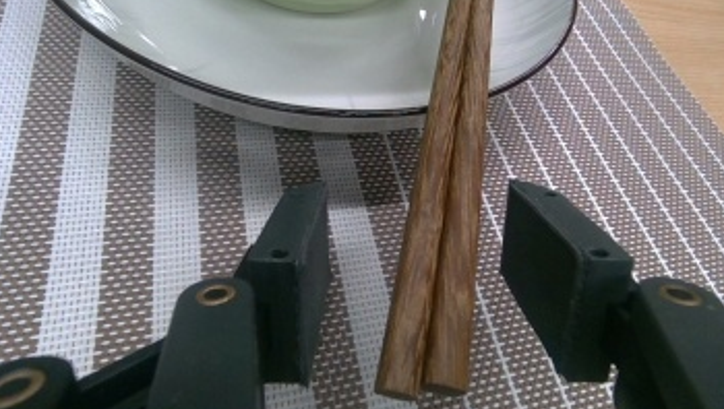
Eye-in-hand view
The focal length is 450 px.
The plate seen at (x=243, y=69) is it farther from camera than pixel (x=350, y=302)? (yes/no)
yes
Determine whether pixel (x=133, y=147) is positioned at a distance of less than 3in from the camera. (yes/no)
no
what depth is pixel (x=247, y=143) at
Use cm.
Depth: 13.5cm.
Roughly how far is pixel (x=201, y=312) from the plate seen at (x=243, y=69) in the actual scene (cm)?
About 9.6cm, straight-line.
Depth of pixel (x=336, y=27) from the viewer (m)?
It's roughly 0.156m from the lens.
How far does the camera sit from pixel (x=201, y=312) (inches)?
Depth: 2.4in.
